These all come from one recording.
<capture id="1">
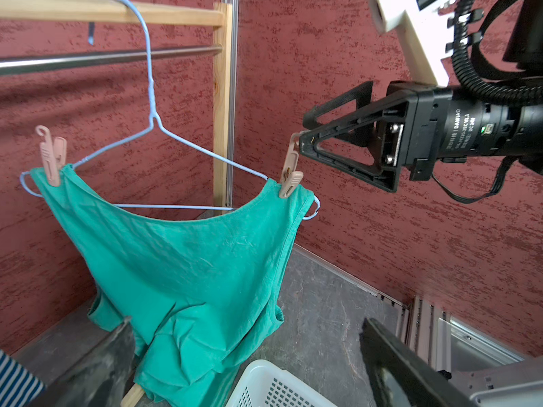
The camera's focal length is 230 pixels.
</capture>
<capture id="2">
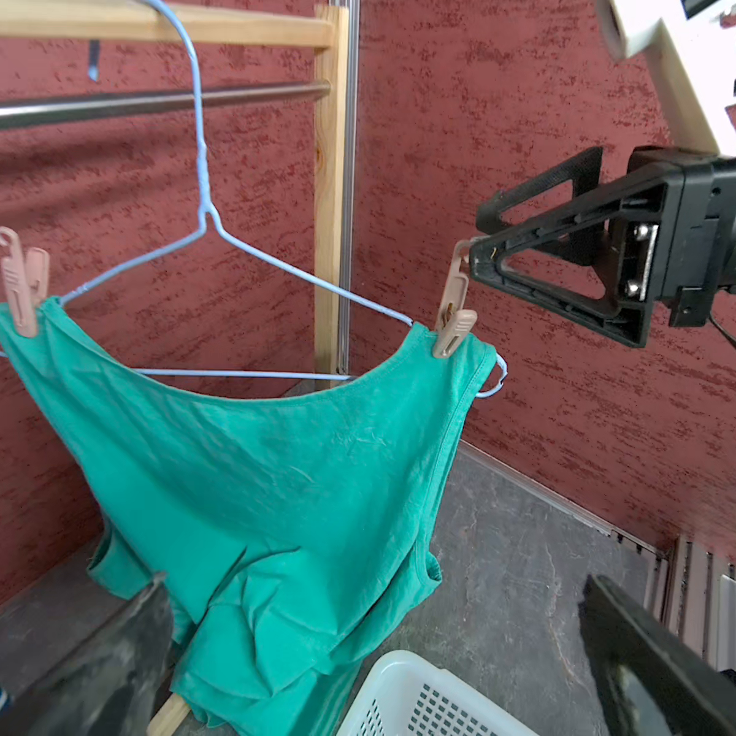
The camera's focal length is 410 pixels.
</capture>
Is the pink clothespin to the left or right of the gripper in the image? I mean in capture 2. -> left
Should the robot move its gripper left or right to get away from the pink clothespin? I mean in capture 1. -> right
